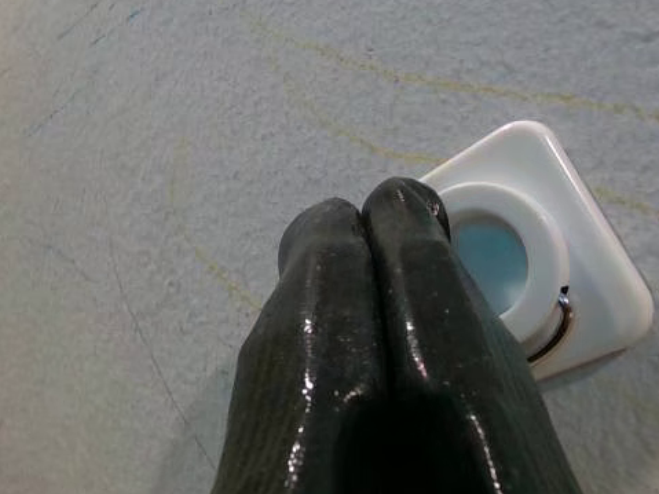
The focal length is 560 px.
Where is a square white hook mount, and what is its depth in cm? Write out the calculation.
Position in the image: (585, 234)
Endpoints: (474, 143), (607, 357)
Apparent span = √((607 − 474)² + (357 − 143)²) = 252 px
Real span ≈ 4.1 cm
Depth = focal length × real span / apparent span = 560 × 4.1 / 252 = 9.1 cm
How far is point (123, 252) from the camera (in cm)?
16.6
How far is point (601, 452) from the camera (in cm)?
8.7
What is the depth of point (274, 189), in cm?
13.4
